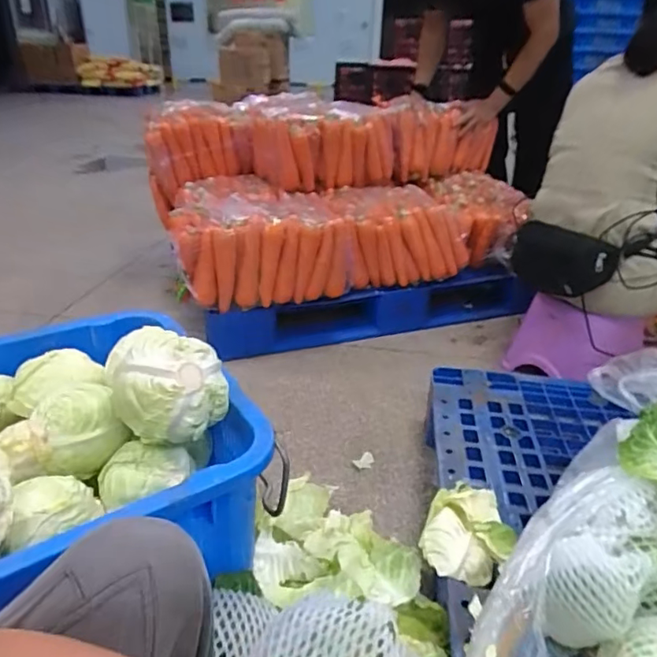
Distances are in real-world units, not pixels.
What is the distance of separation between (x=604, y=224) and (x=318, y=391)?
766 millimetres

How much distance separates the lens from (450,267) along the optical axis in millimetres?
1598

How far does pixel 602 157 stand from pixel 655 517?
2.795ft

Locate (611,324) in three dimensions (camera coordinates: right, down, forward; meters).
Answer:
(0.678, -0.008, 1.272)

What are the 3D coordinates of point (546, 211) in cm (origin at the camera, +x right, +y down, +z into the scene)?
(53.1, -28.5, 129.5)

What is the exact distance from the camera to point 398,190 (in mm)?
1659

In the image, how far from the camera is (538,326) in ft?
4.664

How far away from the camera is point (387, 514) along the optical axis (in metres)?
1.012

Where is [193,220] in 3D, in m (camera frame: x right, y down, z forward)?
(-0.358, -0.285, 1.406)

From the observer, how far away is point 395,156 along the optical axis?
1.770 m

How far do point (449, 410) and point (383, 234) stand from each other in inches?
24.67

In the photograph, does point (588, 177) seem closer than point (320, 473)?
No

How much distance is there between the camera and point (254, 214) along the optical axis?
54.62 inches

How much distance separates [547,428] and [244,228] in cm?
84.7

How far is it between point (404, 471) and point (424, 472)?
41 millimetres

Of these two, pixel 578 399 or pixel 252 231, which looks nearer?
pixel 578 399

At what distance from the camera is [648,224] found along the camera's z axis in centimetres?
113.3

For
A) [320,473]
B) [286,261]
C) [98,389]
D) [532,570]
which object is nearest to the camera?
[532,570]

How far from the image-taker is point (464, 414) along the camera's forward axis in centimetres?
106.0

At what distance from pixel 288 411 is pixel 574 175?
87.6 centimetres

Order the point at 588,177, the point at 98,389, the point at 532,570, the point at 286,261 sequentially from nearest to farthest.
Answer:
1. the point at 532,570
2. the point at 98,389
3. the point at 588,177
4. the point at 286,261

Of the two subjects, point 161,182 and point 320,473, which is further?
point 161,182

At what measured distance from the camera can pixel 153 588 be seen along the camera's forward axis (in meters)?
0.340
